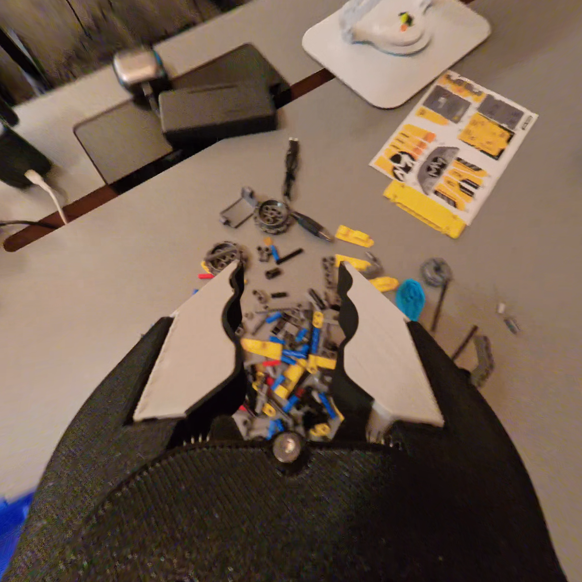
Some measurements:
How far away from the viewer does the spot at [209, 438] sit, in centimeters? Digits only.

6.4

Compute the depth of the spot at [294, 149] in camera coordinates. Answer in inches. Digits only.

11.2

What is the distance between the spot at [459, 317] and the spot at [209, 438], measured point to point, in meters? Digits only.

0.264

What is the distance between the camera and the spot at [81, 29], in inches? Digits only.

52.5

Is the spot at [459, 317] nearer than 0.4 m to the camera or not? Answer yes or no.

Yes.

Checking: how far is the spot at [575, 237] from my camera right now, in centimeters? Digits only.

26.9

